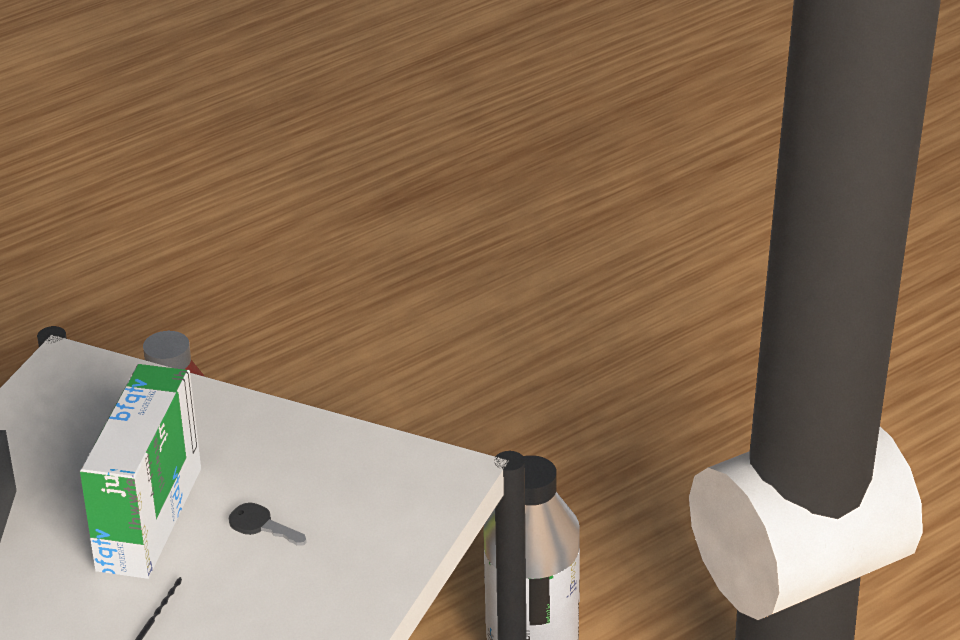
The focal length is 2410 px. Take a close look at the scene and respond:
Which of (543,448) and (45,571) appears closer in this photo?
(45,571)

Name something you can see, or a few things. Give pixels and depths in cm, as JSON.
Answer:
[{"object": "bottle", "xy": [542, 559], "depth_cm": 141.7}, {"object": "key", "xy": [260, 522], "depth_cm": 127.3}]

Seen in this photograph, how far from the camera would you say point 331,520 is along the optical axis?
127.8cm

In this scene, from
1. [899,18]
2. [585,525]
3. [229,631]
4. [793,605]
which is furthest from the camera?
[585,525]

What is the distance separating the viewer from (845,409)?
48.51 inches

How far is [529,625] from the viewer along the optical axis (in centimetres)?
144.9

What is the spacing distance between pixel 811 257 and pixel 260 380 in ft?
2.086

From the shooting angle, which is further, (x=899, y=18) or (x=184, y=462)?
(x=184, y=462)

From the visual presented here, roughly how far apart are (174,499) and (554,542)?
25.5cm

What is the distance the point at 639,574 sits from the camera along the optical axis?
1.552 metres

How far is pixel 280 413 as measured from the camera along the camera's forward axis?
4.430ft

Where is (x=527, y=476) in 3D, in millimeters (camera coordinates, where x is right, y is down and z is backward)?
(28, 91, -1410)

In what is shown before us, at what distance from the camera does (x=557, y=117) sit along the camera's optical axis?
6.532ft

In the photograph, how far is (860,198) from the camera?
1.147 m

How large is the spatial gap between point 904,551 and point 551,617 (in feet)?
0.772

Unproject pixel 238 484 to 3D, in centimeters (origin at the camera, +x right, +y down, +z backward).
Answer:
(-13.0, 8.9, -130.3)

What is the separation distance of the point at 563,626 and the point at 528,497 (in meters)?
0.100

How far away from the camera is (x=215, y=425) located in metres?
1.343
